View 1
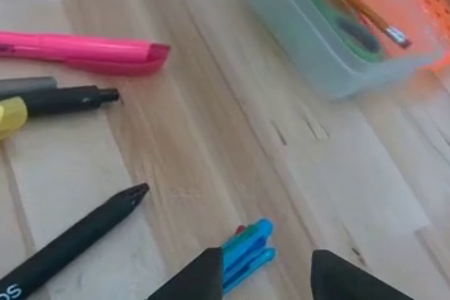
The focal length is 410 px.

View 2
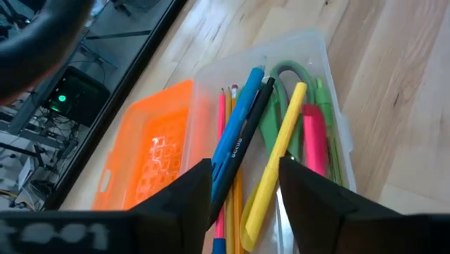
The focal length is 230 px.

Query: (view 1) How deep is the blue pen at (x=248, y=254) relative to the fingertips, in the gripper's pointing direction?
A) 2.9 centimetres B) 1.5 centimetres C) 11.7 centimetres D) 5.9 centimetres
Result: D
